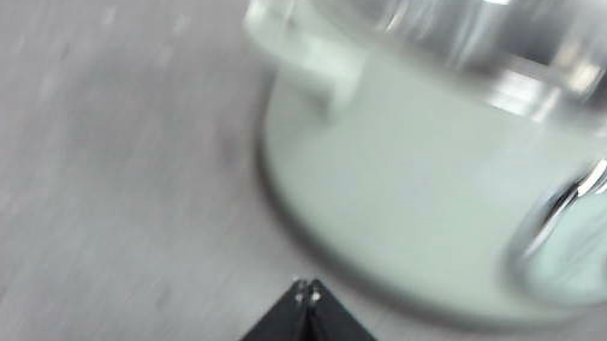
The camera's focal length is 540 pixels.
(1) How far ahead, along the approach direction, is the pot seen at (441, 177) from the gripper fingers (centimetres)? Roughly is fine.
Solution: approximately 11 centimetres
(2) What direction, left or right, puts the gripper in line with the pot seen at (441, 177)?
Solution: right
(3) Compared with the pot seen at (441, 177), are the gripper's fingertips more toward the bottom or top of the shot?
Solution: bottom
